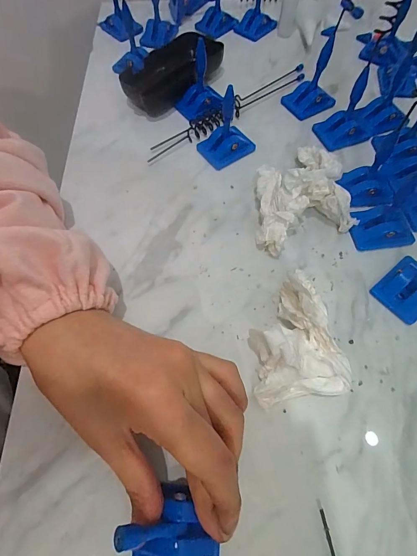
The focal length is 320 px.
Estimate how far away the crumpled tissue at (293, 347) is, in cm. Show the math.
Endpoints: (297, 269), (297, 397)
True size ~ 7.9 cm
Size in the image = 397 - 269 = 128 px
Depth = focal length * true size / size in the image = 320 * 7.9 / 128 = 19.8 cm
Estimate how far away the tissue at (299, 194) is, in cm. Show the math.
Endpoints: (322, 148), (273, 256)
True size ~ 9.1 cm
Size in the image = sqrt((322 - 273)**2 + (256 - 148)**2) = 119 px
Depth = focal length * true size / size in the image = 320 * 9.1 / 119 = 24.5 cm
